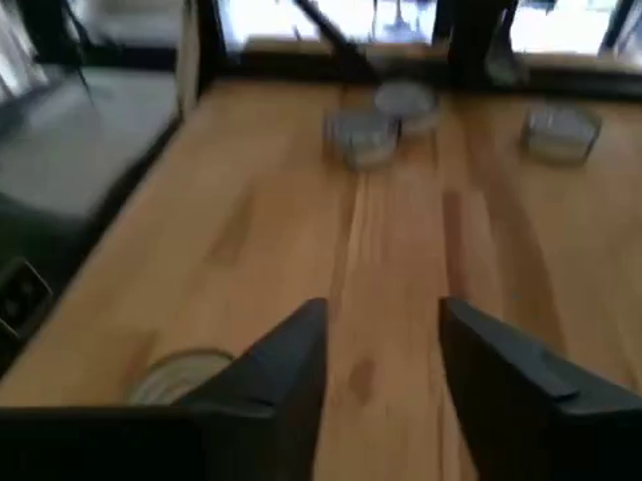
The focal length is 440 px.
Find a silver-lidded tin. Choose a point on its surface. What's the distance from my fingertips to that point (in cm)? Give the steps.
Where the fingertips would meet: pixel (390, 315), depth ≈ 10.9 cm
Silver-lidded tin: pixel (561, 132), depth ≈ 47.7 cm
Ahead = object depth - fingertip depth = 47.7 - 10.9 = 36.8 cm
Right of the fingertips ≈ 22.4 cm
Down from the fingertips ≈ -13.9 cm
Total distance = sqrt(ahead^2 + right^2 + down^2) = sqrt(36.8^2 + 22.4^2 + (-13.9)^2) = 45.3 cm
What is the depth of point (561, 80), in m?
0.597
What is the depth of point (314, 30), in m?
0.574
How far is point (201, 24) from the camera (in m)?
0.568
